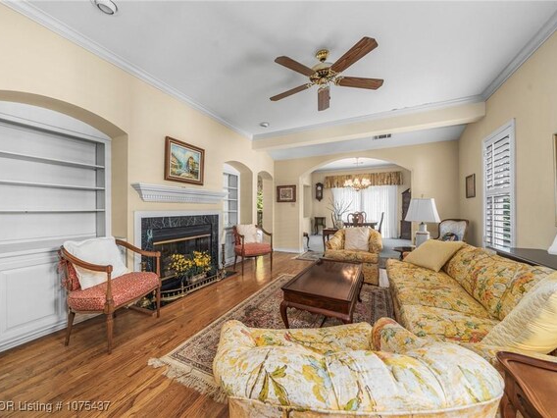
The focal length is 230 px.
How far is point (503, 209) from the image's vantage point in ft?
9.73

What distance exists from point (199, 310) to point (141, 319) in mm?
557

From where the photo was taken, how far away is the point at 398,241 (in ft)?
24.2

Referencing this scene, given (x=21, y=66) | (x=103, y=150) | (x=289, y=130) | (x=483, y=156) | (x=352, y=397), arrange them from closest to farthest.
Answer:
(x=352, y=397), (x=21, y=66), (x=103, y=150), (x=483, y=156), (x=289, y=130)

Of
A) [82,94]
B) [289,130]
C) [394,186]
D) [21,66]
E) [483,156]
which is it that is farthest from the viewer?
[394,186]

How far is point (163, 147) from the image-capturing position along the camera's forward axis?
2905 mm

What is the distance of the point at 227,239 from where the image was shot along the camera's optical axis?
4.59 m

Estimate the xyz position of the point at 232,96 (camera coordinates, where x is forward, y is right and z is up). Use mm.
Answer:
(3143, -646, 1565)

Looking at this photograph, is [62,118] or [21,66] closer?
[21,66]

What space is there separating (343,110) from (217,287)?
331cm

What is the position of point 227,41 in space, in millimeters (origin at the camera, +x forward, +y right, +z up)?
(2107, -488, 1563)

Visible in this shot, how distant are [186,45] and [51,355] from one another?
2868 mm

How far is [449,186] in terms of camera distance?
4656mm

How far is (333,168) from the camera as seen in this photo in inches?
316

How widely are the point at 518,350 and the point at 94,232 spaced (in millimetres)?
3527

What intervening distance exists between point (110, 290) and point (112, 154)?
1.65 meters

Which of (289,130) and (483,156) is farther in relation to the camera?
(289,130)

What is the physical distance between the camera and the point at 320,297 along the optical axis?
1892 mm

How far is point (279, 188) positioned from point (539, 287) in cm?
510

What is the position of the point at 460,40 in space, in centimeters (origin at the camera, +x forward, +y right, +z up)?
(216, 168, 156)

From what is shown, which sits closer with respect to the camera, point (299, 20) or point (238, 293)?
point (299, 20)

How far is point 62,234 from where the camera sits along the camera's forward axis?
2.30 m

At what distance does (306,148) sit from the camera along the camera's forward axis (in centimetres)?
525
